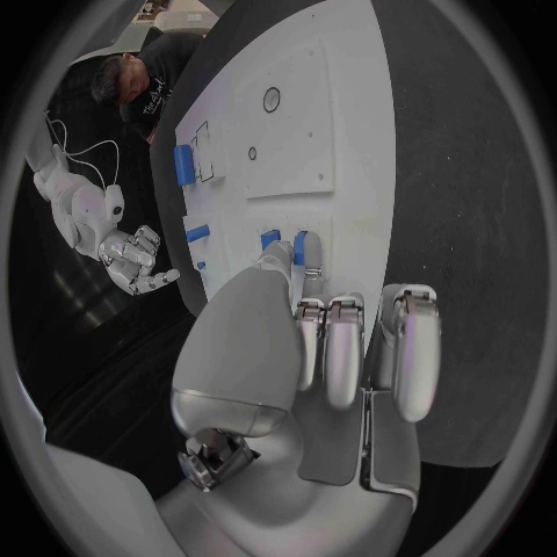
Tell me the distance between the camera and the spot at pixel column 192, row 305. 57.4 centimeters
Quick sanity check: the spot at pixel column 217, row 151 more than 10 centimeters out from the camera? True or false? true
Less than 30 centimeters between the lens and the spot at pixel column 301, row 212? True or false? true
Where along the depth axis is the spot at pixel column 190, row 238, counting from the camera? 22.1 centimeters
